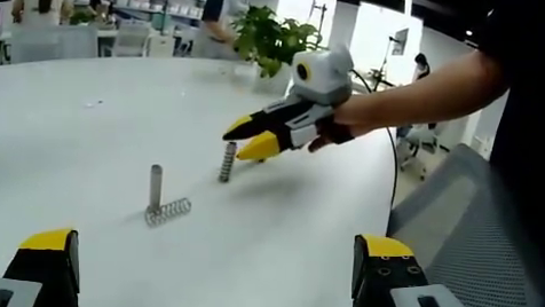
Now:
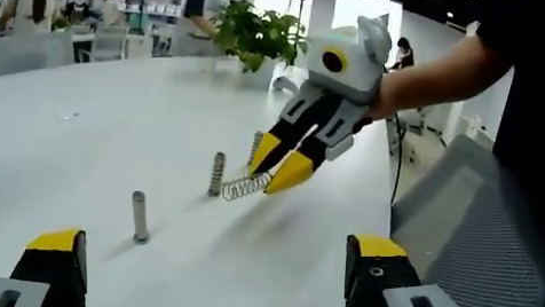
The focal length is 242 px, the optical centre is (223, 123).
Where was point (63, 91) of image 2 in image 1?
[87, 81]
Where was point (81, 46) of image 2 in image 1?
[104, 41]
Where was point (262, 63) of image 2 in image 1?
[280, 69]
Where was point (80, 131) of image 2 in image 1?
[103, 117]
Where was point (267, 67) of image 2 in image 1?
[284, 73]
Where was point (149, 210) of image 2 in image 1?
[163, 188]
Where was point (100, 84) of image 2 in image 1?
[122, 77]
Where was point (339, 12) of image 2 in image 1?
[360, 24]
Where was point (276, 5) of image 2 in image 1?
[297, 14]
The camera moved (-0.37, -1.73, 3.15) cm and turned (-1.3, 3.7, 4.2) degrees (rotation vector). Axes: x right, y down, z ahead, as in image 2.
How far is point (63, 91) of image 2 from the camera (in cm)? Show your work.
Match in image 1: (87, 81)
Lens distortion: too large to triangulate
Estimated depth ≈ 58.3 cm
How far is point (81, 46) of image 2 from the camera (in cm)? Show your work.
Match in image 1: (104, 41)
Lens distortion: too large to triangulate
Estimated depth ≈ 255.4 cm
